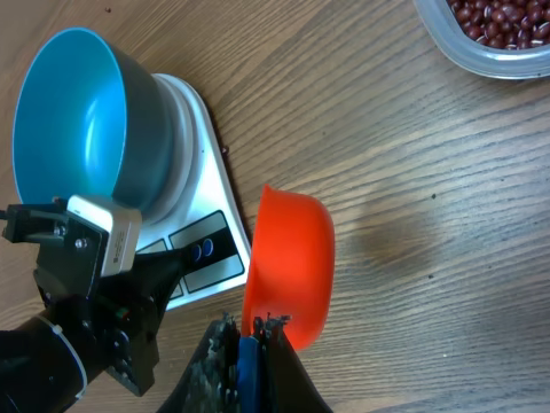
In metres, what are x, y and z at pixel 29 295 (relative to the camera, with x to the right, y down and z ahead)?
(-0.347, 0.125, 0.505)

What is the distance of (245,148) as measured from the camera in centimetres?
31.9

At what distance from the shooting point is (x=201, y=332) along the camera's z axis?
34.0cm

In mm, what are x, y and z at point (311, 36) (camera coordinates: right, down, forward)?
(28, -133, 290)

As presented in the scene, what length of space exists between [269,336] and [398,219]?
0.635ft

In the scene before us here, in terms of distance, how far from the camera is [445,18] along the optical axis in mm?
174

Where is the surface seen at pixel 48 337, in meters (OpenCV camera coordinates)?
(-0.134, 0.077, 0.212)

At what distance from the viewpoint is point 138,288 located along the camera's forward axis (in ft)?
0.822

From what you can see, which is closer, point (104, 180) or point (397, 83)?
point (397, 83)

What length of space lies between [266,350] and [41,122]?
13.94 inches

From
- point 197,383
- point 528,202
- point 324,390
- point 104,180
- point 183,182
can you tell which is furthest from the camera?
point 104,180

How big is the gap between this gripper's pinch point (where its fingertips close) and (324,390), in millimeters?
212

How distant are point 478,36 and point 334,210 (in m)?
0.137

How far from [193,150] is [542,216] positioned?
0.247 meters

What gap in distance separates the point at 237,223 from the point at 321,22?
0.554 feet

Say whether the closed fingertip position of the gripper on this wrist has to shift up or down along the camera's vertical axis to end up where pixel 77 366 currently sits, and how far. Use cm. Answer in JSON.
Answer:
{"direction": "down", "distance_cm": 6.2}

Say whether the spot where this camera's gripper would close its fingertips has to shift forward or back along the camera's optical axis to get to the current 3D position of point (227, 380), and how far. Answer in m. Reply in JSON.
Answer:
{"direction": "back", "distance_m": 0.031}

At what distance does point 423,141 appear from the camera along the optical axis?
9.71 inches

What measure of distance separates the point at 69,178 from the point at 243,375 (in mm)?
349

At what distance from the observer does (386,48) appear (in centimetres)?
26.0

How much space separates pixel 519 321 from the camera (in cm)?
21.8

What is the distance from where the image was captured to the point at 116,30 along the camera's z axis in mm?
418

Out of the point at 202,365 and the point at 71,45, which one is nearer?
the point at 202,365

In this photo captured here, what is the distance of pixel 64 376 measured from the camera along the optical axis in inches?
8.26

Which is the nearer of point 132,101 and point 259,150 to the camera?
point 132,101

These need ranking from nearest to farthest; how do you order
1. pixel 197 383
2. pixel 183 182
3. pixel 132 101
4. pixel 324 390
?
pixel 197 383, pixel 132 101, pixel 324 390, pixel 183 182

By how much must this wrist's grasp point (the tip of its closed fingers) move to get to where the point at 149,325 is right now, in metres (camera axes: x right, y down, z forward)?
(-0.076, 0.042, 0.142)
